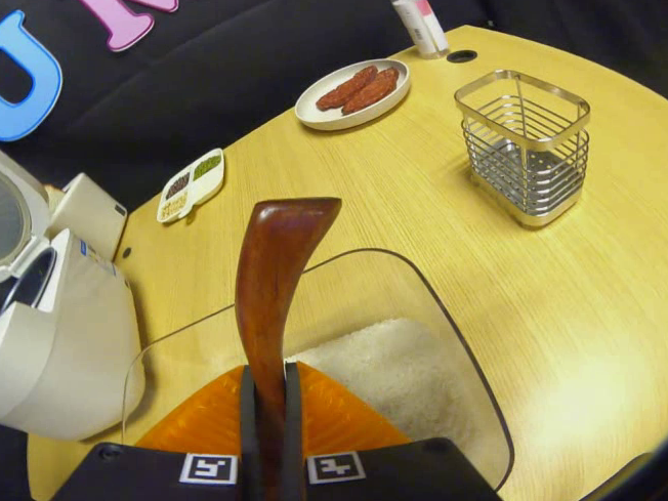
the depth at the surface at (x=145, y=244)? 20.4 inches from the camera.
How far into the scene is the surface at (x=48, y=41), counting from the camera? Roughly 13.3 inches.
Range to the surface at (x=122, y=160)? About 24.3 inches.
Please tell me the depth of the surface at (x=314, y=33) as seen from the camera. About 22.1 inches from the camera.
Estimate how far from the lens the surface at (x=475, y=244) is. About 10.1 inches from the camera.
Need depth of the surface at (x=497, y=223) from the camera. Maybe 10.1 inches.
